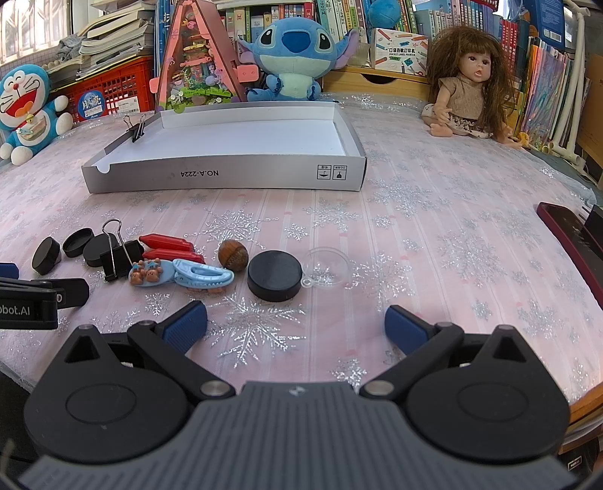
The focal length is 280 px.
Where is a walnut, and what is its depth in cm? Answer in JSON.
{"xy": [233, 255], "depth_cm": 17.2}
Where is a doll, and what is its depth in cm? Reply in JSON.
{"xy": [467, 91], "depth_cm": 40.7}
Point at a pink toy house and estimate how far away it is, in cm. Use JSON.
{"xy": [196, 60], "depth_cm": 41.7}
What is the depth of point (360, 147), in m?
0.268
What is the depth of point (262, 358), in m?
0.135
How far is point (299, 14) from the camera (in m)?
0.455
